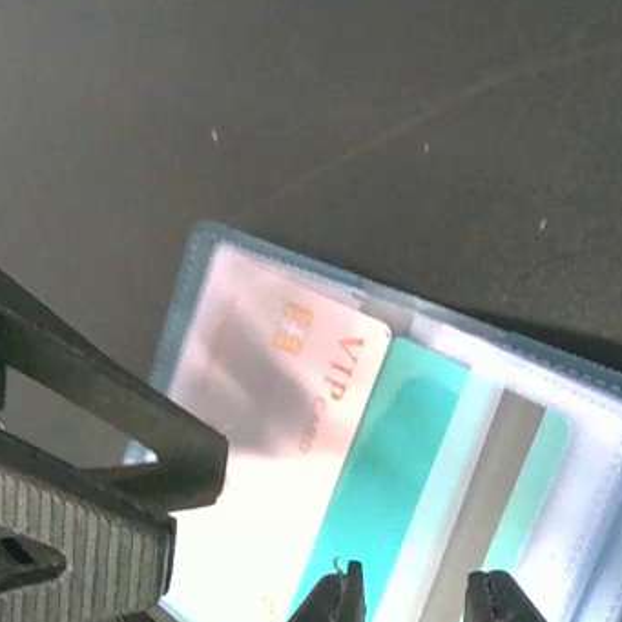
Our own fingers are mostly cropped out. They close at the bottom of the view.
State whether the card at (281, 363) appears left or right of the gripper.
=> Left
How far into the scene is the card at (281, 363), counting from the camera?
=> 17.6 cm
